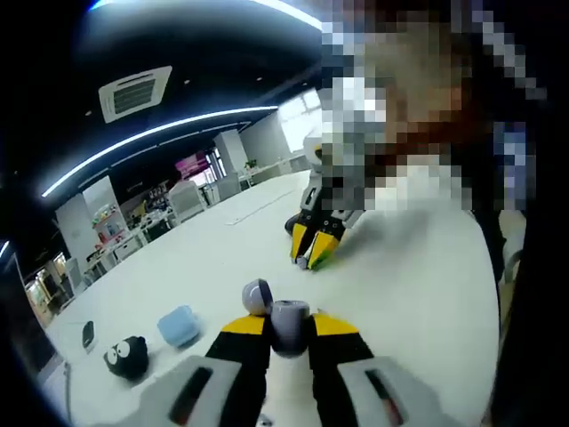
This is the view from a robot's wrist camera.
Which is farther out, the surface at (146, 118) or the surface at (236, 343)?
Farther: the surface at (146, 118)
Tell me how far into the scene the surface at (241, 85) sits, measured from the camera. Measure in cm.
The depth is 287.7 cm.
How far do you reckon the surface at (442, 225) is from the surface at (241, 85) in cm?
About 402.6 cm.
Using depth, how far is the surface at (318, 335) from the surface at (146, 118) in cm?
385.3 cm
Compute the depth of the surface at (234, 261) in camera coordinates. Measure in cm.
It's roughly 32.5 cm from the lens.
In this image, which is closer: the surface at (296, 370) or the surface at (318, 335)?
The closer one is the surface at (318, 335).
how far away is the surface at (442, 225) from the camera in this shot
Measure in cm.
20.7 cm.
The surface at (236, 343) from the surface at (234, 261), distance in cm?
My estimate is 26.3 cm.
